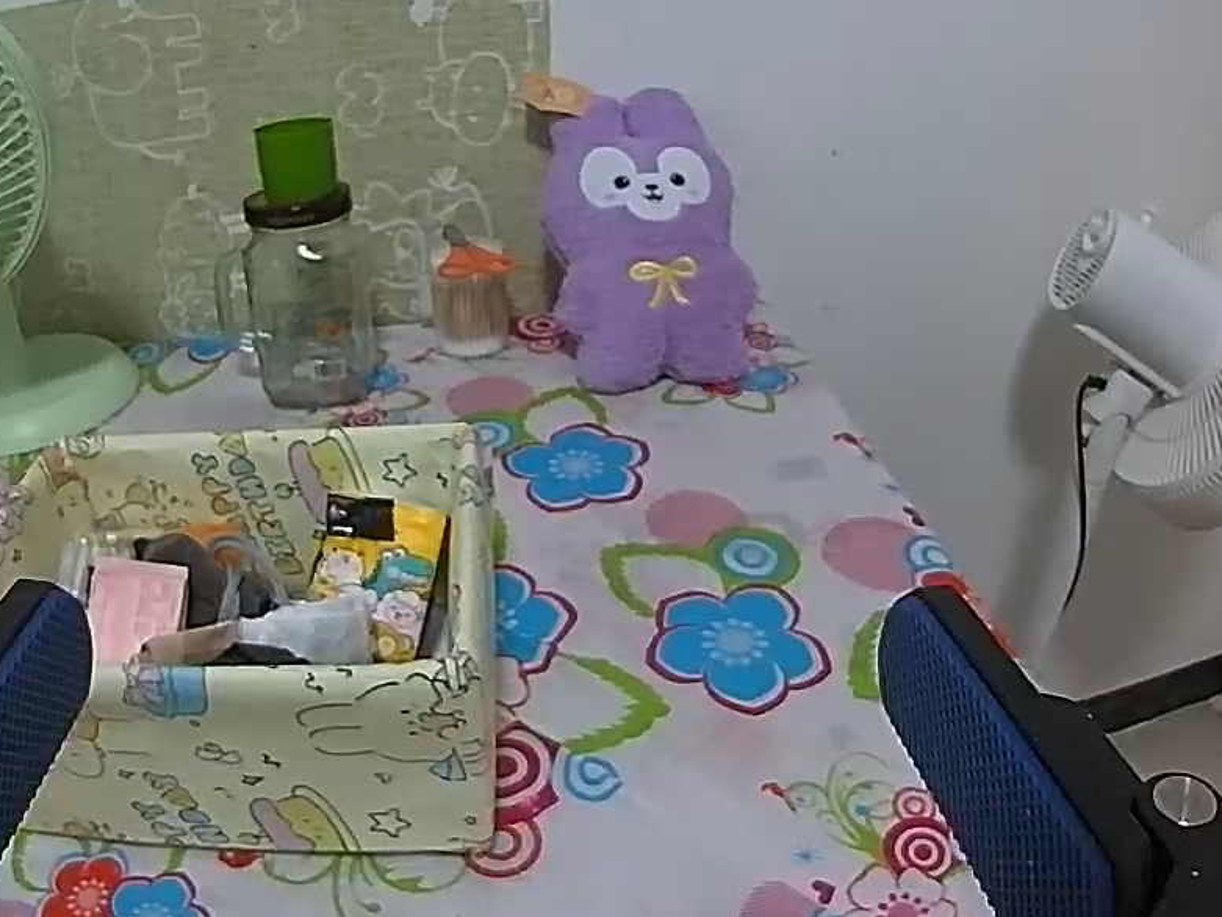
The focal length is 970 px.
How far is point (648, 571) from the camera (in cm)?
45.6
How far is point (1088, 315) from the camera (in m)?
0.640
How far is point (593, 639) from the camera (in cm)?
41.3
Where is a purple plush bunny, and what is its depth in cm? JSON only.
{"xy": [659, 294], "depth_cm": 61.9}
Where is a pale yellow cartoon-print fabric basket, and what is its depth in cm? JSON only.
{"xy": [172, 753], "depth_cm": 28.1}
